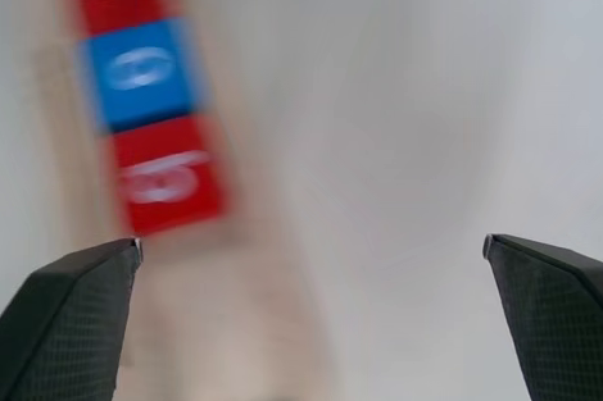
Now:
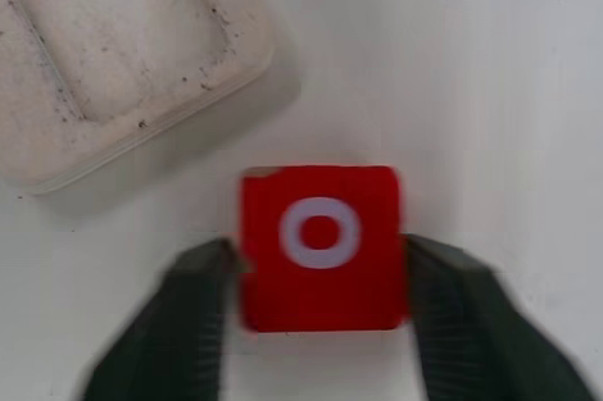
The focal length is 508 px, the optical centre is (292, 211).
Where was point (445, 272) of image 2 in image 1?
on the gripper
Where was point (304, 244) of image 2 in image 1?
out of view
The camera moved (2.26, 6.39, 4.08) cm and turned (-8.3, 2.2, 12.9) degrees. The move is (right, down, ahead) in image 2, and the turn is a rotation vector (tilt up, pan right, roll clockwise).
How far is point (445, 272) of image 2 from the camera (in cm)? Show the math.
Same point in image 1: it moves with the camera, so can't triangulate
Depth by eye ≈ 8.1 cm
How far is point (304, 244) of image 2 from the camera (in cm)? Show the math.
Same point in image 1: out of view, so can't triangulate
Depth by eye ≈ 9.5 cm
